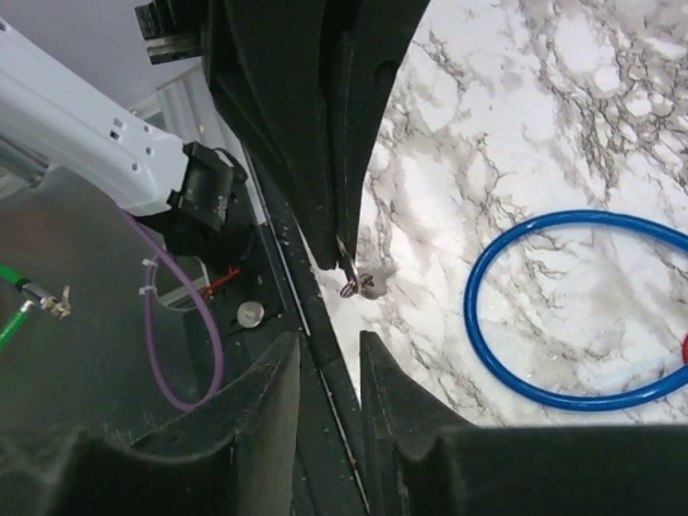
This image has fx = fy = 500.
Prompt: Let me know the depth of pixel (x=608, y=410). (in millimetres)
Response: 380 mm or so.

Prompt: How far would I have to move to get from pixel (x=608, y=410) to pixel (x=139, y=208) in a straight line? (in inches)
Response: The distance is about 16.2 in.

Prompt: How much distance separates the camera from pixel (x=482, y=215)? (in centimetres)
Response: Approximately 48.7 cm.

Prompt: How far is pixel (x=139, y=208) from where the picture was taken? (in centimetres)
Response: The depth is 41.5 cm.

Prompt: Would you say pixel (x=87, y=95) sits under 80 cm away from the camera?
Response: yep

